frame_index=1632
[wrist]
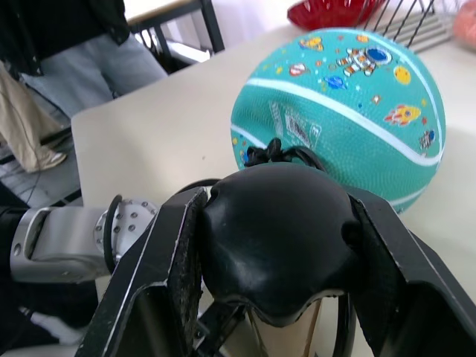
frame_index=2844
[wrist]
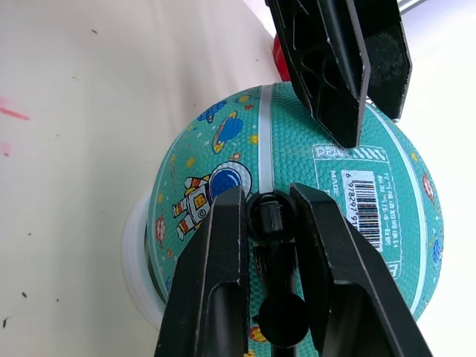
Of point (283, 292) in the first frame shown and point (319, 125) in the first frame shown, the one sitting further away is point (319, 125) in the first frame shown.
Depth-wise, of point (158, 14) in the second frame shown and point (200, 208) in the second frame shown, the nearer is point (200, 208) in the second frame shown.
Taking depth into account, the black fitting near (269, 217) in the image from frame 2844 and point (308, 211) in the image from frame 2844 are 1.5 centimeters apart.
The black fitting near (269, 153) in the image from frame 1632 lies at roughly 19.1 centimeters from the camera.
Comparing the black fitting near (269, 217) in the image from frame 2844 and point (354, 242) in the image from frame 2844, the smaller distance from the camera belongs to point (354, 242) in the image from frame 2844.
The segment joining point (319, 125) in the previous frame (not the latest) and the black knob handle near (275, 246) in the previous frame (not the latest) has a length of 12.7 centimeters.
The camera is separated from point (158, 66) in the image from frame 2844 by 29.8 centimeters.
